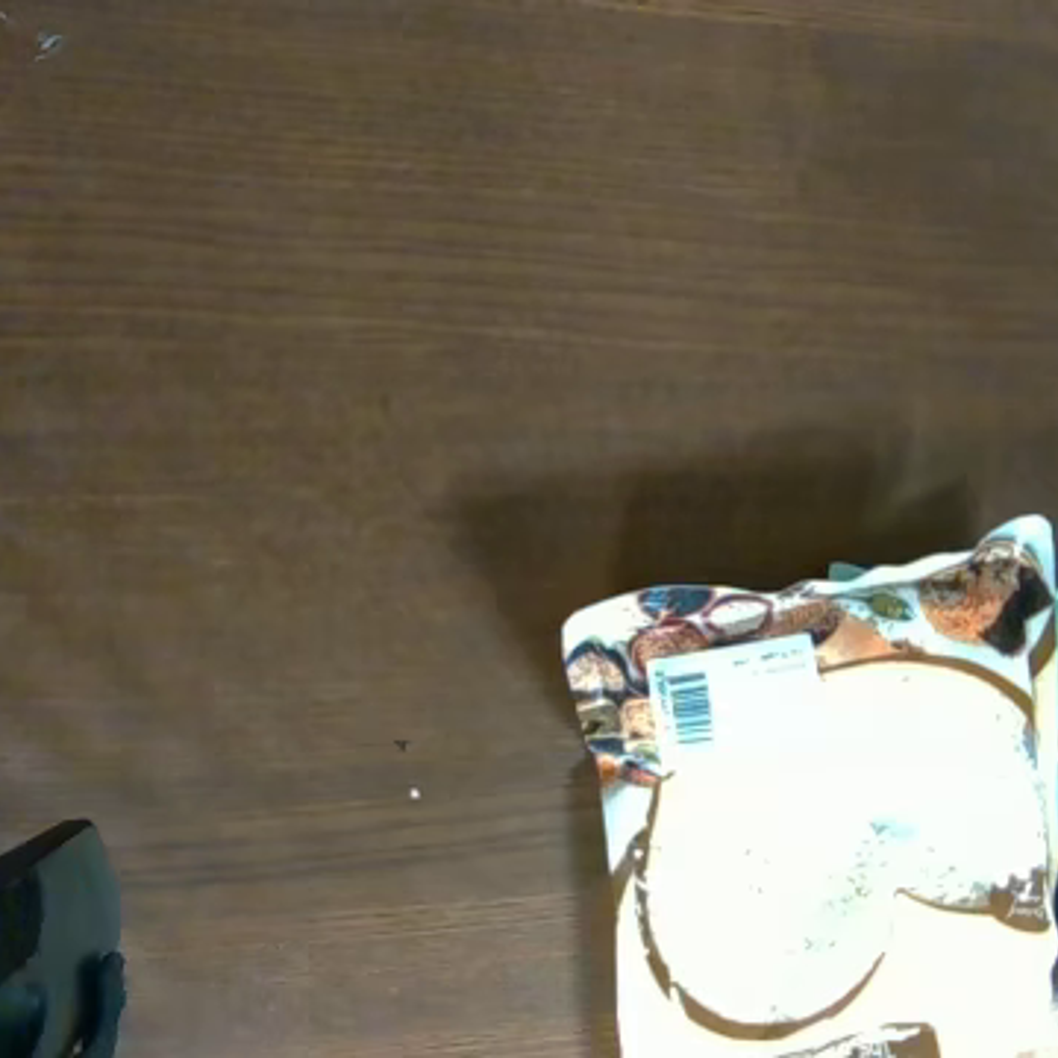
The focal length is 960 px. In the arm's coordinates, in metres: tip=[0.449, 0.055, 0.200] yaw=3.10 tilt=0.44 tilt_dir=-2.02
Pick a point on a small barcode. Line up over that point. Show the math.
Small barcode: at (686, 686)
Going straight down, the gripper lands at: (465, 605)
Gap right in the picture ≈ 0.062 m
Gap up in the picture ≈ -0.019 m
Picture right, in the arm's axes = (cos(yaw), sin(yaw)) = (cos(3.10), sin(3.10)) = (-0.999, 0.042)
Picture up, in the arm's axes = (-sin(yaw), cos(yaw)) = (-0.042, -0.999)
Move = gap right × picture right + gap up × picture up = 0.062 × (-0.999, 0.042) + (-0.019) × (-0.042, -0.999) = (-0.061, 0.022) m
Goal = tip + move = (0.449, 0.055) + (-0.061, 0.022) = (0.388, 0.077) m
Distance to move = √((-0.061)² + 0.022²) = 0.065 m
Lined up to begin with (within 0.02 m)? 0.065 ≥ 0.02, so no
